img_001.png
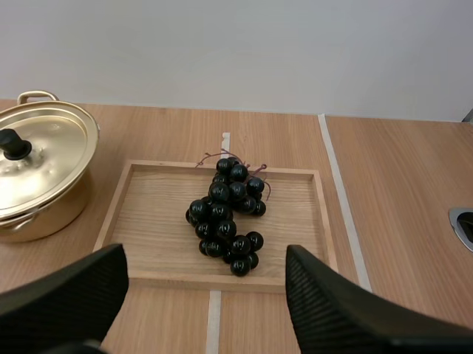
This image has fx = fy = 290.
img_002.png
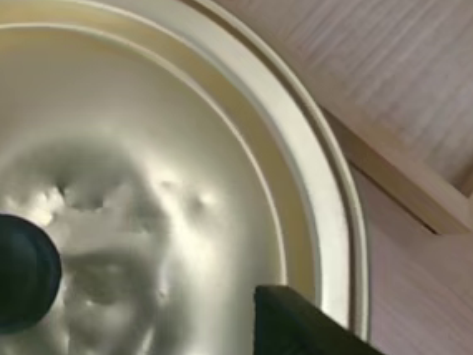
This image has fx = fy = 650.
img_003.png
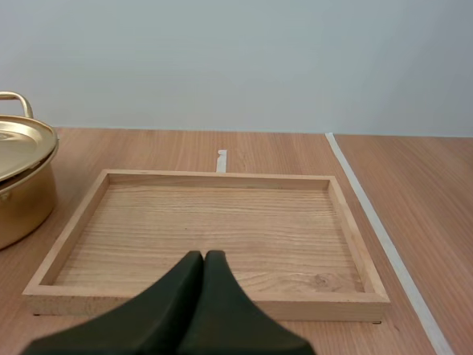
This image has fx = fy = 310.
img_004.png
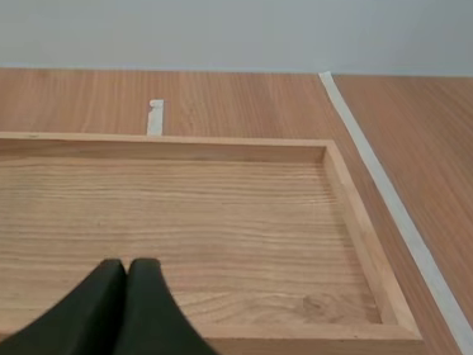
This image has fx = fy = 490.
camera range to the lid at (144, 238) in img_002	15.8cm
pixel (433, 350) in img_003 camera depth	21.2cm
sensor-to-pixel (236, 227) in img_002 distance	16.3cm
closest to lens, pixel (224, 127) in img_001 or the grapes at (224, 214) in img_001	the grapes at (224, 214) in img_001
